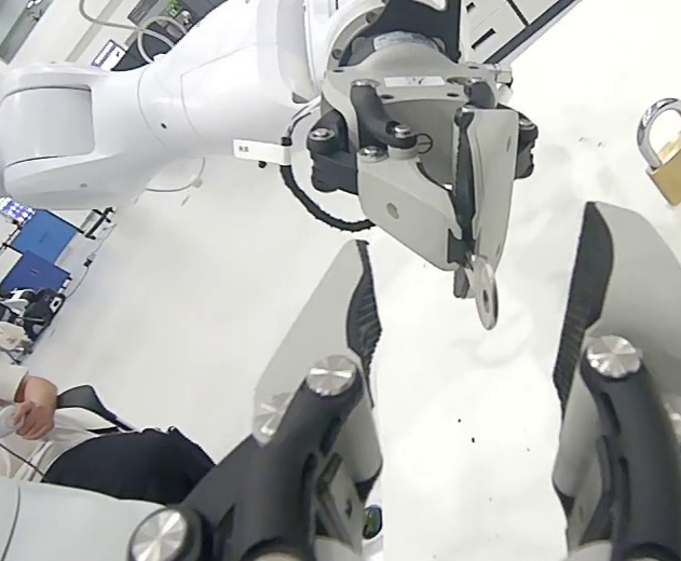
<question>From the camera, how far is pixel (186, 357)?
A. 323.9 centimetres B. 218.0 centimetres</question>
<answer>A</answer>
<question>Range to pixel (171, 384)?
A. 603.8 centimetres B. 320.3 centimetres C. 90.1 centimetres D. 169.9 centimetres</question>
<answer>B</answer>
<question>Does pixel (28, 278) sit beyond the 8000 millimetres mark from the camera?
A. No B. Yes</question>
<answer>A</answer>
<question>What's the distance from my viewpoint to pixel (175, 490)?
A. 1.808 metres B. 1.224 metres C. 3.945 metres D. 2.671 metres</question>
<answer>B</answer>
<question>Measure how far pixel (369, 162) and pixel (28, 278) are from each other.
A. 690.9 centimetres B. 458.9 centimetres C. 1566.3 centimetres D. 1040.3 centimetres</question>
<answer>A</answer>
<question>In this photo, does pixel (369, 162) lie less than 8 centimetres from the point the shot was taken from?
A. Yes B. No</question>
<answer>B</answer>
